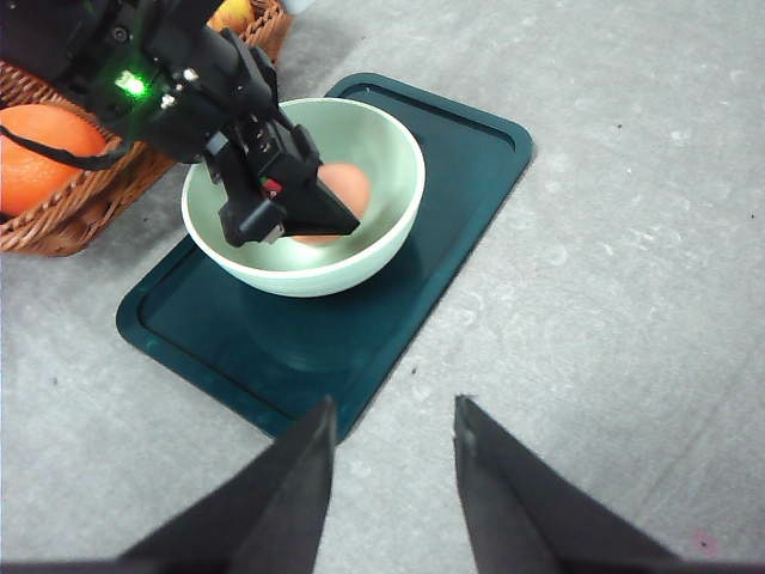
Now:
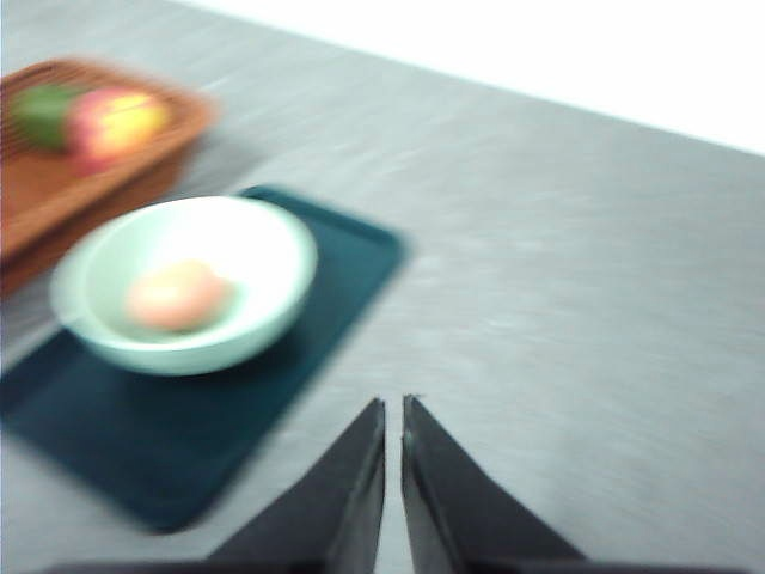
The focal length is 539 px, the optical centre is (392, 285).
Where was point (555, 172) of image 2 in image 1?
[714, 37]
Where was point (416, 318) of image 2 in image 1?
[544, 230]
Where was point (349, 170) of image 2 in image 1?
[461, 45]
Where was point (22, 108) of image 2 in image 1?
out of view
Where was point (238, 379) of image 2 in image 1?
[357, 299]
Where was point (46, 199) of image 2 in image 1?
hidden
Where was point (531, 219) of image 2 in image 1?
[683, 101]
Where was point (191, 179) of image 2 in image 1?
[288, 68]
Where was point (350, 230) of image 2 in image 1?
[466, 123]
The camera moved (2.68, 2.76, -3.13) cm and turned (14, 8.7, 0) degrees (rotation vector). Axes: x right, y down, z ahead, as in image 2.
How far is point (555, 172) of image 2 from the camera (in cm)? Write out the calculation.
In image 1: (714, 37)
Lens distortion: small
With the camera's turn undone = (714, 37) rotated by (-14, -8.7, 0) degrees = (593, 195)
Parallax in x = 593 - 555 = 38 px
Pixels from centre = 593 - 392 = 201 px
Depth = (focal length * move right - pixels from centre * move ahead) / parallax = (539 * 2.68 - 201 * (-3.13)) / 38 = (1444.52 - (-629.13)) / 38 = 2073.65 / 38 = 54.6 cm
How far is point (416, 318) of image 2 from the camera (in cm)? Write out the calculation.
In image 1: (544, 230)
Lens distortion: small
With the camera's turn undone = (544, 230) rotated by (-14, -8.7, 0) degrees = (459, 362)
Parallax in y = 362 - 318 = 44 px
Pixels from centre = 362 - 285 = 77 px
Depth = (focal length * move down - pixels from centre * move ahead) / parallax = (539 * 2.76 - 77 * (-3.13)) / 44 = (1487.64 - (-241.01)) / 44 = 1728.65 / 44 = 39.3 cm
